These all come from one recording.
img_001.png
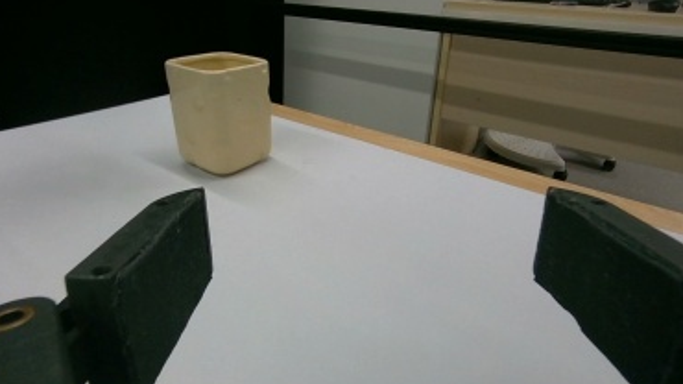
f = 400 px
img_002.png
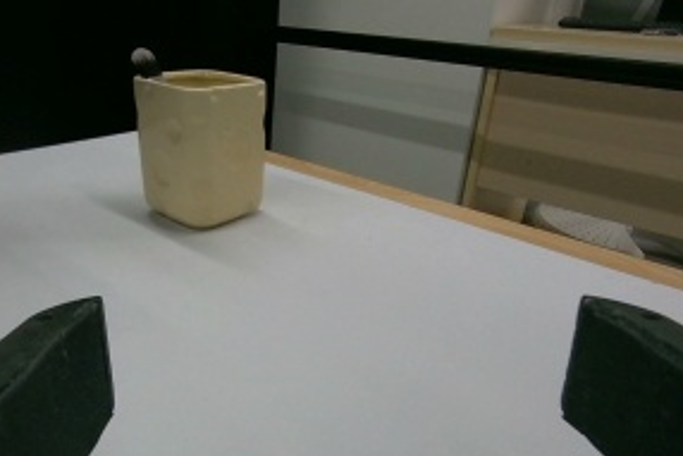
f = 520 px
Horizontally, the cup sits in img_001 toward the left.
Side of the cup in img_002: left.
